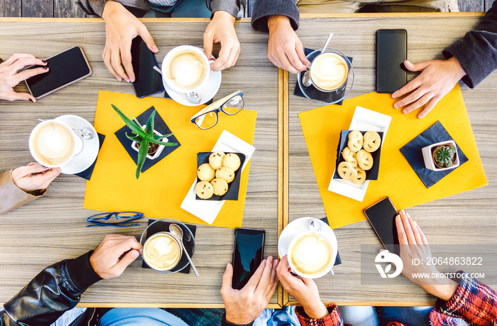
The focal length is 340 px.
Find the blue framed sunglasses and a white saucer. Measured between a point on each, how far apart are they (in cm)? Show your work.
Blue framed sunglasses: at (117, 216), depth ≈ 81.2 cm
White saucer: at (301, 228), depth ≈ 80.8 cm
Offset across the image ≈ 43.7 cm
Depth offset = 81.2 - 80.8 = 0.4 cm
Straight-line distance = √(offset across the image² + depth offset²) = √(43.7² + 0.4²) = 43.7 cm
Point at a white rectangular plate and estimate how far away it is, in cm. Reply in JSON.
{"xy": [361, 125], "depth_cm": 82.8}
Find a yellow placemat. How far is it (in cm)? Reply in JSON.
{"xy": [391, 155], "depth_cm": 82.6}
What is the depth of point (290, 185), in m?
0.82
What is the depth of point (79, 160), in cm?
81.3
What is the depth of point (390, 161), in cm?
82.4
